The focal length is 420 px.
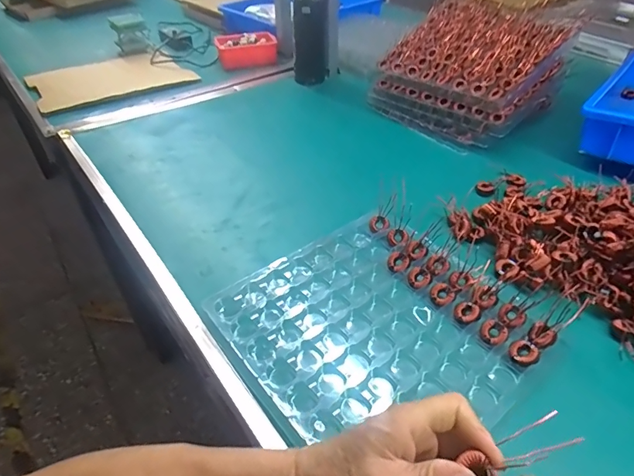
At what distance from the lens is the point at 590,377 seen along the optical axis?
41.0 centimetres

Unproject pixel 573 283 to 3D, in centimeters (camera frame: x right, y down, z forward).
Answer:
(29.5, 5.2, 48.6)

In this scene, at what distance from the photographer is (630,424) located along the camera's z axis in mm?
382

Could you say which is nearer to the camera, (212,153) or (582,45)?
(212,153)

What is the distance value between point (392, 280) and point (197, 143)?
1.559 feet

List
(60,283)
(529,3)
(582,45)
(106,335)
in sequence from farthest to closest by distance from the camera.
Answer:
(60,283)
(106,335)
(582,45)
(529,3)

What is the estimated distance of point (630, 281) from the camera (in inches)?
18.58

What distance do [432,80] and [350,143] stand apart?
225 millimetres

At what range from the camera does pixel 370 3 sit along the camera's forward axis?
1310 mm

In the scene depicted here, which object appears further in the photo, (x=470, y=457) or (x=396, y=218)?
(x=396, y=218)

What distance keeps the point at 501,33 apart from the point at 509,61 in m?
0.095

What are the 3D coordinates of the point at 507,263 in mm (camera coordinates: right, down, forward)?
(237, 32, 525)

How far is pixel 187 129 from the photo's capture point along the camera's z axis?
0.824 metres

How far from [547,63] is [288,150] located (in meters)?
0.496

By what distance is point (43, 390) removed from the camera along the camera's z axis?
116.0 centimetres

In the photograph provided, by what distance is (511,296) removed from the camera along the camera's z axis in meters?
0.471

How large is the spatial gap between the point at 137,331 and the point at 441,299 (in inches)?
41.34

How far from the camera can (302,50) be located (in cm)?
96.4

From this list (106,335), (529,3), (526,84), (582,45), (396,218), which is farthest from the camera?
(106,335)

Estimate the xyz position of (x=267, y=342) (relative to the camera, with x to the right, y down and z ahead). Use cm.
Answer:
(-5.1, 10.8, 43.9)

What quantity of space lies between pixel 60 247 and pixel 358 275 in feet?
4.564

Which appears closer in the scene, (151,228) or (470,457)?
(470,457)

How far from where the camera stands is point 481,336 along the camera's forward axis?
44.5cm
